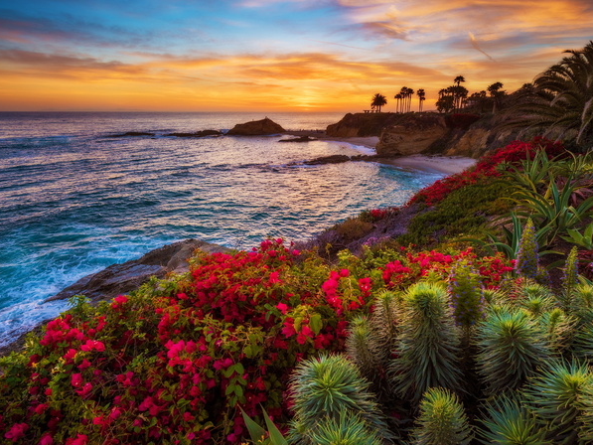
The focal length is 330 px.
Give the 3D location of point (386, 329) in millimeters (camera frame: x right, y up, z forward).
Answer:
(608, -718, 2185)

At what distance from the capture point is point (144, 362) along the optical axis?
10.8ft

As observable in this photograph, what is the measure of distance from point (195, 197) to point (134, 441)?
1014 inches

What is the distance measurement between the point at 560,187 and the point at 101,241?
19.1 meters

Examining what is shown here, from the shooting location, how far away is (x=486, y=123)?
42.3 m

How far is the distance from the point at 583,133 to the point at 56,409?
1667cm

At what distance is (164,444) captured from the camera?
266 cm

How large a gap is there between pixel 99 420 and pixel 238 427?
1132 millimetres

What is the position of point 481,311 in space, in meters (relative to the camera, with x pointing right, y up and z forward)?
(1.17, -0.56, 2.05)

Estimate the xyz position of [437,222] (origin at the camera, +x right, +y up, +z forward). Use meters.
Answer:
(4.56, 0.02, 10.49)

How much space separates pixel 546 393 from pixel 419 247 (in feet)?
26.8

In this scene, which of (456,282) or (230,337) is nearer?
(456,282)

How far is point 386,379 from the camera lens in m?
2.05

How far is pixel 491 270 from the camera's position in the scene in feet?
12.6

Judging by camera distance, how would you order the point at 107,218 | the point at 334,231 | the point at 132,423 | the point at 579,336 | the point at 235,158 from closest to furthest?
the point at 579,336, the point at 132,423, the point at 334,231, the point at 107,218, the point at 235,158

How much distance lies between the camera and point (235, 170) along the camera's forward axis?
40973 mm

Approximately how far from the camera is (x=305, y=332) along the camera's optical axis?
9.08 ft

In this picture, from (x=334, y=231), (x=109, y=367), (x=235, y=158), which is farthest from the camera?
(x=235, y=158)

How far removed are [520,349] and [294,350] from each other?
2.09 metres

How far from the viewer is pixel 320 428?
1389 millimetres

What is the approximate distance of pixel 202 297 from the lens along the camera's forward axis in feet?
12.4

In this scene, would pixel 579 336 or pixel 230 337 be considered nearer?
pixel 579 336

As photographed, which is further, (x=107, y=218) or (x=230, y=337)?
(x=107, y=218)
